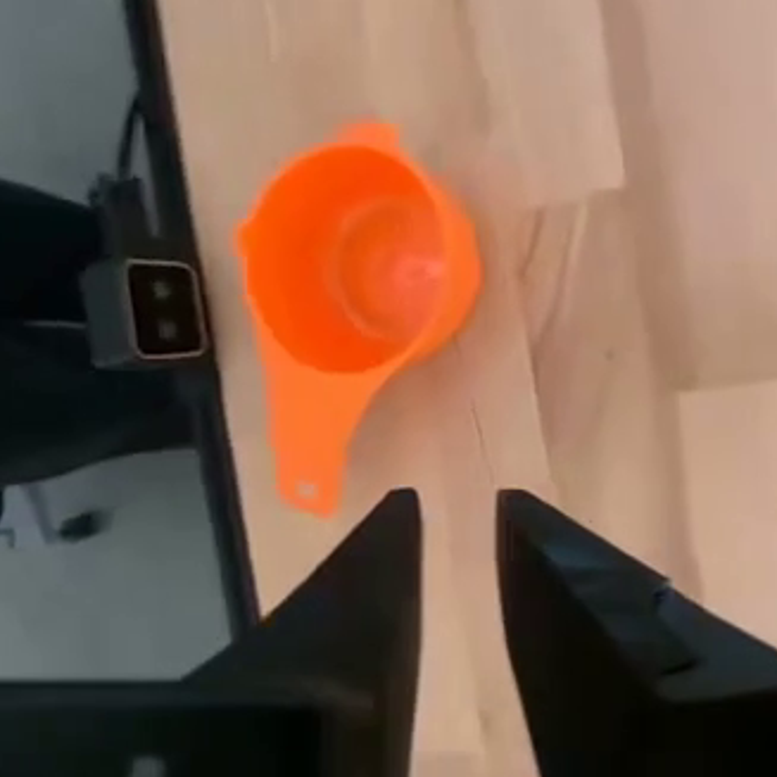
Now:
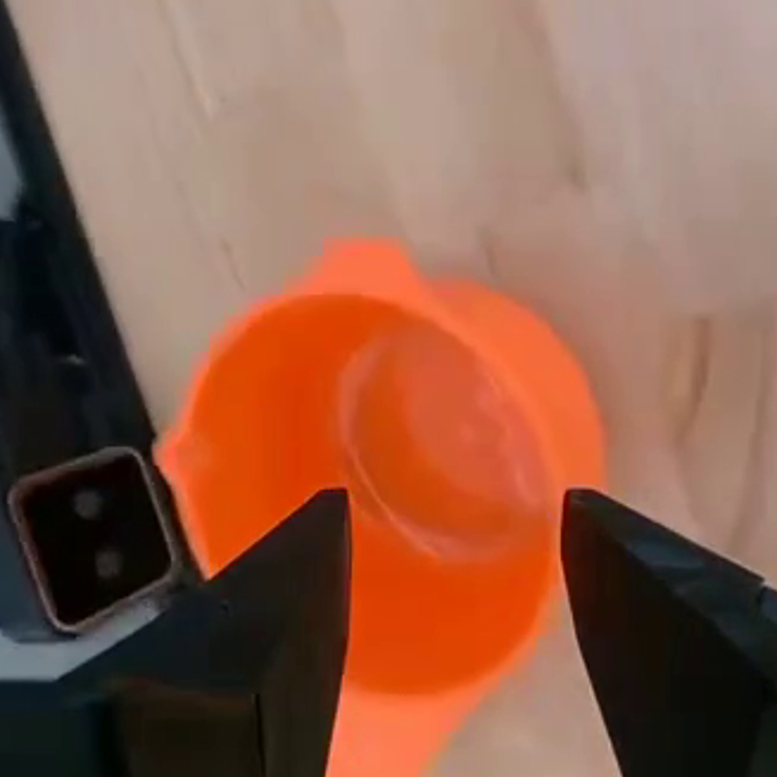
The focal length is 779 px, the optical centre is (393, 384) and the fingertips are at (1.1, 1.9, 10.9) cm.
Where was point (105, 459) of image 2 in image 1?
[172, 266]
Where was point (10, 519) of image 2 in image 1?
[117, 283]
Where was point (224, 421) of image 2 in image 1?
[277, 218]
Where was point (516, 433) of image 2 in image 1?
[434, 260]
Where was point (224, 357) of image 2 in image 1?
[283, 177]
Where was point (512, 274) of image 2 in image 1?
[446, 172]
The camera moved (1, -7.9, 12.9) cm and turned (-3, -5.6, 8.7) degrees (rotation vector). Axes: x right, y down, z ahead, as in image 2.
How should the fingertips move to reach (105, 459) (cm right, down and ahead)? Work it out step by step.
Same point in image 1: (172, 266)
Lens distortion: small
Without the rotation = (172, 266) rotated by (3, 5.6, -8.7) degrees = (233, 256)
Parallax in y = 256 − 459 = -203 px
Pixels from centre = 256 − 384 = -128 px
Depth = (focal length × move down − pixels from centre × move ahead) ÷ parallax = (779 × (-7.9) − (-128) × 12.9) ÷ (-203) = (-6154.1 − (-1651.2)) ÷ (-203) = -4502.9 ÷ (-203) = 22.2 cm
Right of the camera = (x − centre x) × depth ÷ focal length = (105 − 393) × 22.2 ÷ 779 = -8.2 cm
Down from the camera = (y − centre y) × depth ÷ focal length = (459 − 384) × 22.2 ÷ 779 = 2.1 cm
Offset = (right, down, depth) − fingertips = (-8.2, 2.1, 22.2) − (1.1, 1.9, 10.9) = (-9.3, 0.2, 11.3) cm
Between the fingers? no
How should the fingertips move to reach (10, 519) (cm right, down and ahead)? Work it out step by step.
Same point in image 1: (117, 283)
Lens distortion: small
Without the rotation = (117, 283) rotated by (3, 5.6, -8.7) degrees = (184, 281)
Parallax in y = 281 − 519 = -238 px
Pixels from centre = 281 − 384 = -103 px
Depth = (focal length × move down − pixels from centre × move ahead) ÷ parallax = (779 × (-7.9) − (-103) × 12.9) ÷ (-238) = (-6154.1 − (-1328.7)) ÷ (-238) = -4825.4 ÷ (-238) = 20.3 cm
Right of the camera = (x − centre x) × depth ÷ focal length = (10 − 393) × 20.3 ÷ 779 = -10.0 cm
Down from the camera = (y − centre y) × depth ÷ focal length = (519 − 384) × 20.3 ÷ 779 = 3.5 cm
Offset = (right, down, depth) − fingertips = (-10.0, 3.5, 20.3) − (1.1, 1.9, 10.9) = (-11.1, 1.6, 9.4) cm
Between the fingers? no
